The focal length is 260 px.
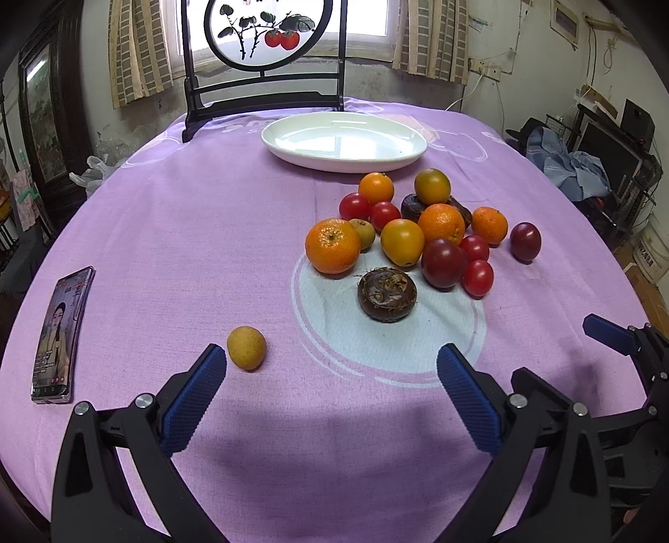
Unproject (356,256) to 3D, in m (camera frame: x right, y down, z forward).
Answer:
(0.016, -0.011, 0.194)

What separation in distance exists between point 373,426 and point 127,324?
203 mm

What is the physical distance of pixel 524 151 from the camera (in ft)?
2.874

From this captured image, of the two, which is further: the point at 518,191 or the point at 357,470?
the point at 518,191

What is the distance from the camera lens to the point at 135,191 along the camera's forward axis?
0.957 feet

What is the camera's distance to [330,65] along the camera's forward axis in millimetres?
860

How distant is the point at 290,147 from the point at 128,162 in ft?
1.122

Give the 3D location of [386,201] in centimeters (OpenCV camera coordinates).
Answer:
(5.3, -7.1, 25.2)

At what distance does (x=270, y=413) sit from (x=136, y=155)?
0.547m

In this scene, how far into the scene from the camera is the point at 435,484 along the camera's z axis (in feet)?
0.335

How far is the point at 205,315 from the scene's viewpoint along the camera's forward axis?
17.5 cm

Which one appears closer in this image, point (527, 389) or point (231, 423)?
point (527, 389)

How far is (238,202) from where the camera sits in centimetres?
27.0

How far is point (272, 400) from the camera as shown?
0.138 m

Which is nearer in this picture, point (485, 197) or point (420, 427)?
point (420, 427)

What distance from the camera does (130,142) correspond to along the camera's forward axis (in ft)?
3.041

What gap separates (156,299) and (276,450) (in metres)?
0.154

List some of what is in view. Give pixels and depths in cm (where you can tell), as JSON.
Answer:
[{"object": "brown rough fruit", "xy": [387, 294], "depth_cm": 17.3}, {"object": "phone", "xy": [63, 333]}, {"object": "white oval plate", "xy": [344, 142], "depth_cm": 38.4}]
